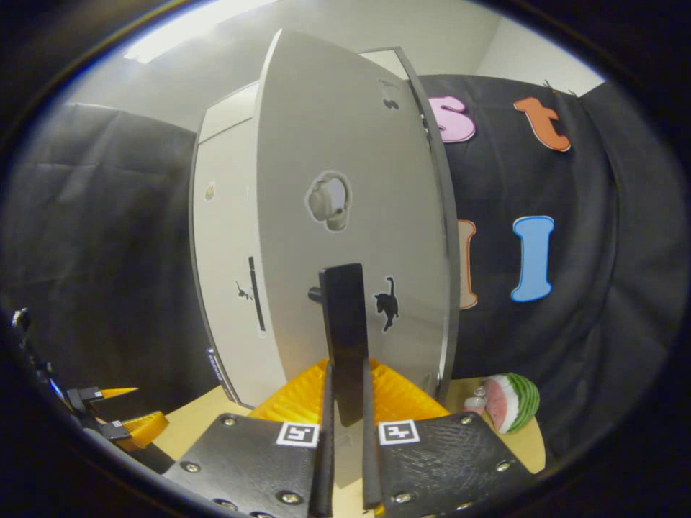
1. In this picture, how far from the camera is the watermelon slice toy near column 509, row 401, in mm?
329 mm
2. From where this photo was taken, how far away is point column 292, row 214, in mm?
138 mm
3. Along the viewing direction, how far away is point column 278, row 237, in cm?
13.2 cm
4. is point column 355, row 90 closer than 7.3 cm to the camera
No
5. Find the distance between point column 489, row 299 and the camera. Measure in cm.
53.3 cm
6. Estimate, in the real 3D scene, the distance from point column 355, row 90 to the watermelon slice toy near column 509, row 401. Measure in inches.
27.0 in
